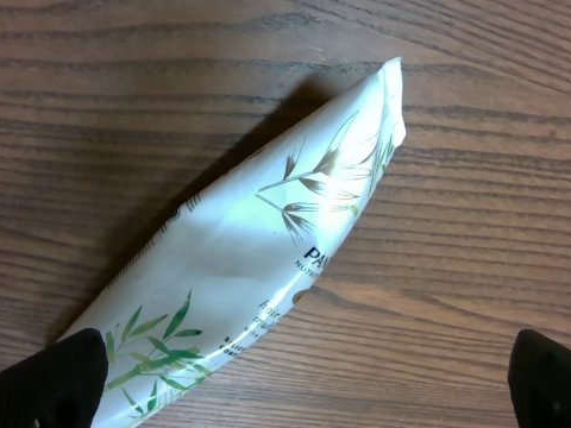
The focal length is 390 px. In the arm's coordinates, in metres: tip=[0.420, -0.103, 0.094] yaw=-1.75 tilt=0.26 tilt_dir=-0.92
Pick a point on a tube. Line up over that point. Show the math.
Tube: pixel (224, 269)
Where the gripper would land: (275, 271)
Offset right in the image ≈ -0.019 m
Offset up in the image ≈ -0.001 m
Image right, in the arm's axes = (cos(yaw), sin(yaw)) = (cos(-1.75), sin(-1.75)) = (-0.178, -0.984)
Image up, in the arm's axes = (-sin(yaw), cos(yaw)) = (0.984, -0.178)
Move = offset right * image right + offset up * image up = -0.019 * (-0.178, -0.984) + (-0.001) * (0.984, -0.178) = (0.002, 0.019) m
Target = tip + move = (0.420, -0.103) + (0.002, 0.019) = (0.422, -0.084) m
Distance to move = sqrt(0.002^2 + 0.019^2) = 0.019 m
Already lined up (within 0.02 m)? 0.019 < 0.02, so yes
